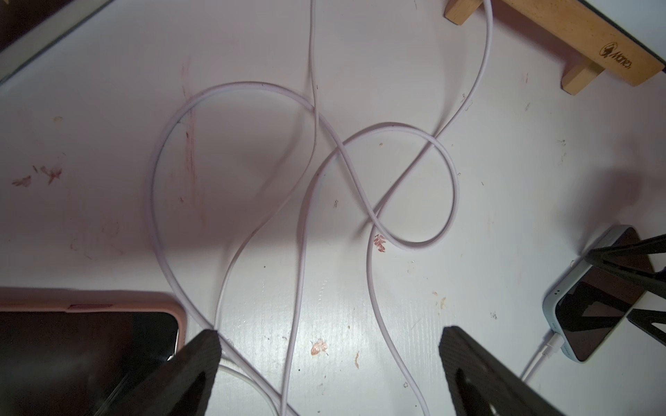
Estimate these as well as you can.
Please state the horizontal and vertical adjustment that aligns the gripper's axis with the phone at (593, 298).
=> Right: 27.6 cm; down: 10.3 cm
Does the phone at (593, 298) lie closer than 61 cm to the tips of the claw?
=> Yes
